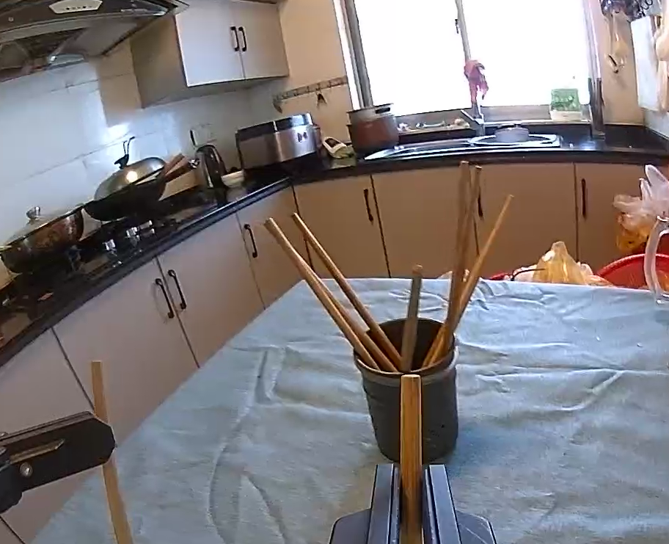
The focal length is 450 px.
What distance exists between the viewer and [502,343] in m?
0.49

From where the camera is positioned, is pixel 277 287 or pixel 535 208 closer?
pixel 535 208

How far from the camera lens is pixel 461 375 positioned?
0.45 m

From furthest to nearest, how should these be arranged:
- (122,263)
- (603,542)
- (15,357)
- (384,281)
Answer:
(122,263), (15,357), (384,281), (603,542)

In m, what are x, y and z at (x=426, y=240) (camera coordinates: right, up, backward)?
(0.342, 0.123, -1.676)

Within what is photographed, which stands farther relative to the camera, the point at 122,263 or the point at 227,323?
the point at 227,323

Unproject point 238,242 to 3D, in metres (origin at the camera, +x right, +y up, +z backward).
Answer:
(-0.339, 0.109, -1.563)

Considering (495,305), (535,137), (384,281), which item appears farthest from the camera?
(535,137)

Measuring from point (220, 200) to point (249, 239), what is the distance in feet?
0.63

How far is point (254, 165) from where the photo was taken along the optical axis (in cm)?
186.8

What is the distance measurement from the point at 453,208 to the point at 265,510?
139.9 cm

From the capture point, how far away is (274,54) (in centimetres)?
211.4

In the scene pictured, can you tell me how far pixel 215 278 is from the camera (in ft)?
4.79

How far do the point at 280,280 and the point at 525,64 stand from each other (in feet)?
4.76

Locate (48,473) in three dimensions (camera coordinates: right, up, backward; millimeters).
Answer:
(-106, -64, -126)

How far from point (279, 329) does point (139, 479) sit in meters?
0.30

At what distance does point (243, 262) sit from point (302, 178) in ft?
1.48

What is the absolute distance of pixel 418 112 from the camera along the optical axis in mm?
2121

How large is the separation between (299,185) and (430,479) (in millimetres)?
1784

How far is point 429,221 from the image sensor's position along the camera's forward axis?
163.8 centimetres

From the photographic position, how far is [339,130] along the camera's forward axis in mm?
2231

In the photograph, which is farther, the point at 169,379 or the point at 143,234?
the point at 143,234

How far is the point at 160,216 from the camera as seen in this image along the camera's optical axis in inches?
60.94
